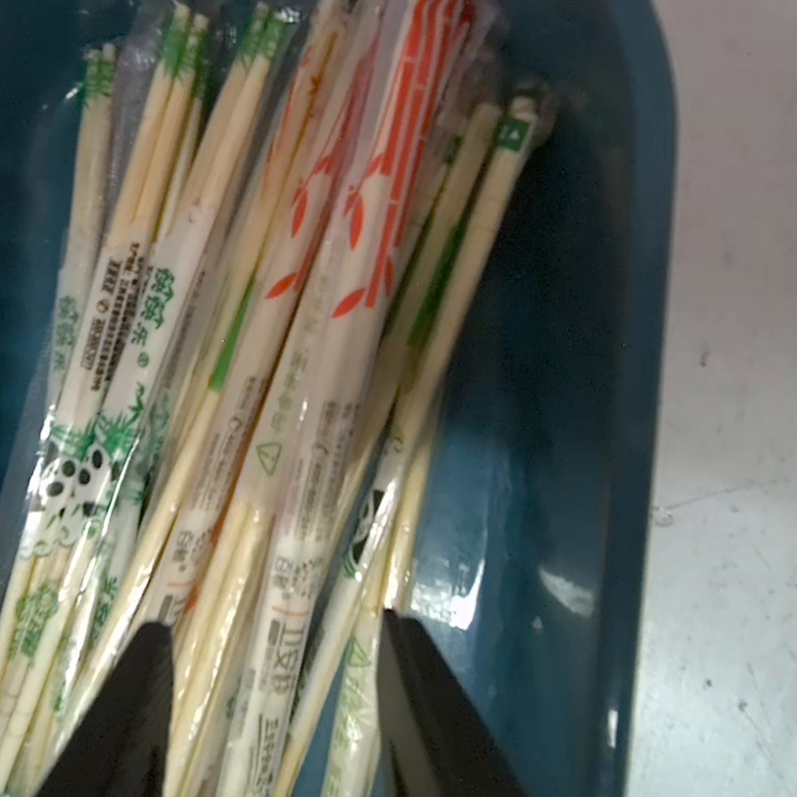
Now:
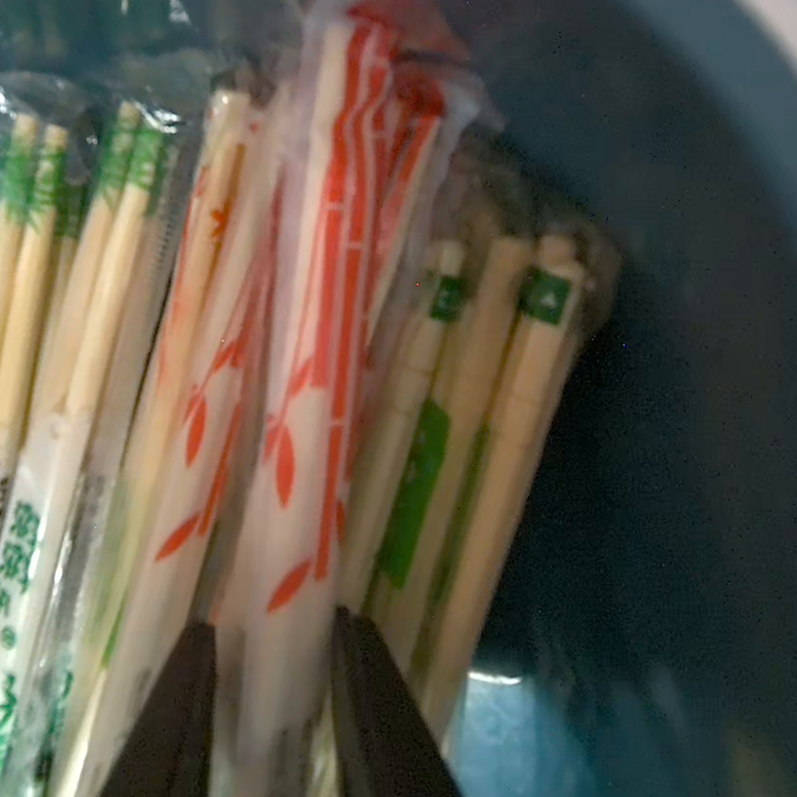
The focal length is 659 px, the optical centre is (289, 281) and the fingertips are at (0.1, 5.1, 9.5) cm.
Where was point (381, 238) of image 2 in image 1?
[435, 87]
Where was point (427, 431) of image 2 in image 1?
[438, 226]
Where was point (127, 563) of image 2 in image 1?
[231, 314]
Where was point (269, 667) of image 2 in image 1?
[329, 355]
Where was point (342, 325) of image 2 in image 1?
[405, 137]
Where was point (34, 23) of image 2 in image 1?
out of view
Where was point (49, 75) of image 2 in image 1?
out of view
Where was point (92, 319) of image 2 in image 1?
[224, 144]
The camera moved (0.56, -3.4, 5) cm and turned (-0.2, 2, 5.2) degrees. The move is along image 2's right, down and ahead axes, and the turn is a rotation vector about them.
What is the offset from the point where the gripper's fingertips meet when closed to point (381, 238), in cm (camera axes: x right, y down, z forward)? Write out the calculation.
In image 1: (435, 87)
Lens distortion: small, but non-square pixels can throw off triangulation
Estimated depth ≈ 8.8 cm
Right of the camera = (x - centre x) * depth / focal length = (381 - 289) * 8.8 / 659 = 1.2 cm
Down from the camera = (y - centre y) * depth / focal length = (238 - 281) * 8.8 / 659 = -0.6 cm
Offset = (right, down, depth) - fingertips = (1.2, -0.6, 8.8) - (0.1, 5.1, 9.5) = (1.1, -5.7, -0.7) cm
Between the fingers? no
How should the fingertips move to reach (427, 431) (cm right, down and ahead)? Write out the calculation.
In image 1: (438, 226)
Lens distortion: small
Corrected for the turn = (438, 226) rotated by (0.2, -2, -5.2) degrees = (408, 212)
Disparity in y = 212 - 431 = -219 px
Pixels from centre = 212 - 281 = -69 px
Depth = (focal length * move down - pixels from centre * move ahead) / disparity = (659 * (-3.4) - (-69) * 5) / (-219) = (-2240.6 - (-345)) / (-219) = -1895.6 / (-219) = 8.7 cm
Right of the camera ≈ 1.8 cm
Down from the camera ≈ 1.8 cm
Offset = (right, down, depth) - fingertips = (1.8, 1.8, 8.7) - (0.1, 5.1, 9.5) = (1.7, -3.3, -0.8) cm
Between the fingers? no
